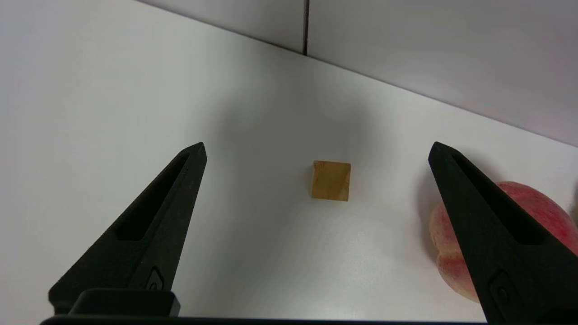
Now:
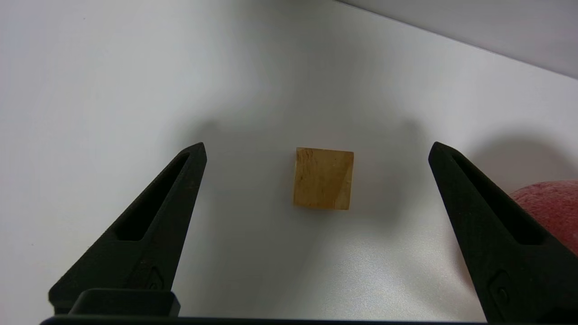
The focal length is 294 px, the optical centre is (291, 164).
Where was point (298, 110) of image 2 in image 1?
[312, 136]
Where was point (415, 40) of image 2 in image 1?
[391, 90]
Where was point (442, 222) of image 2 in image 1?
[414, 214]
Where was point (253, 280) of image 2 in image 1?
[279, 258]
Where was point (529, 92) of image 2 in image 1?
[468, 125]
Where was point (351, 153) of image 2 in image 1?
[349, 164]
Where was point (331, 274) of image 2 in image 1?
[336, 252]
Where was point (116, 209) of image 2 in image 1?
hidden
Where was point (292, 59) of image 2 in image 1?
[308, 102]
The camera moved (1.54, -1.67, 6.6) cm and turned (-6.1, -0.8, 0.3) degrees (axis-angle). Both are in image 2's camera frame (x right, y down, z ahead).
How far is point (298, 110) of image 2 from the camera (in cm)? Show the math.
Match in image 1: (312, 136)
Lens distortion: small
Corrected for the turn = (312, 136) rotated by (6.1, 0.8, -0.3) degrees = (316, 104)
Shift in x = 316 - 298 = 18 px
Pixels from centre = 316 - 291 = 25 px
Depth = (focal length * move right - pixels from centre * move ahead) / shift = (294 * 1.54 - 25 * 6.6) / 18 = (452.76 - 165) / 18 = 287.76 / 18 = 16.0 cm
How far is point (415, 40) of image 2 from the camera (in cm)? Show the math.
Match in image 1: (391, 90)
Lens distortion: small
Corrected for the turn = (391, 90) rotated by (6.1, 0.8, -0.3) degrees = (399, 55)
Shift in x = 399 - 415 = -16 px
Pixels from centre = 399 - 291 = 108 px
Depth = (focal length * move right - pixels from centre * move ahead) / shift = (294 * 1.54 - 108 * 6.6) / (-16) = (452.76 - 712.8) / (-16) = -260.04 / (-16) = 16.3 cm
